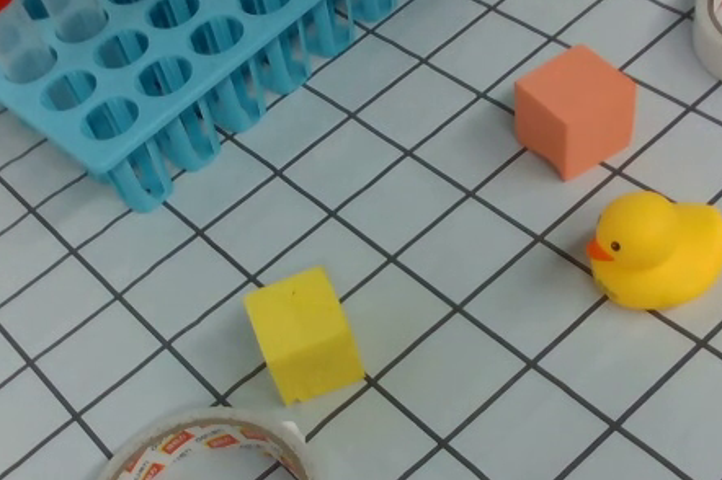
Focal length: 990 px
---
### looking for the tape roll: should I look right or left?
left

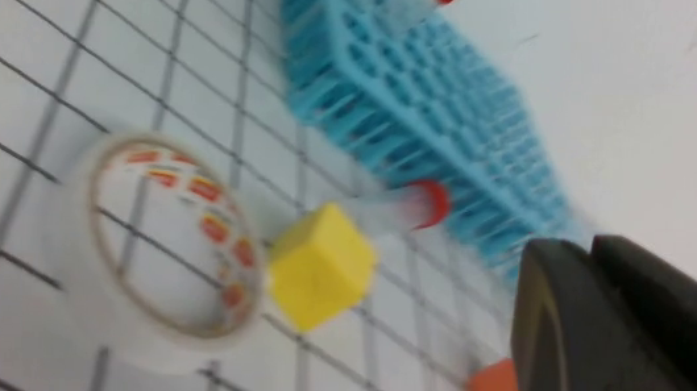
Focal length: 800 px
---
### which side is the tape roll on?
left

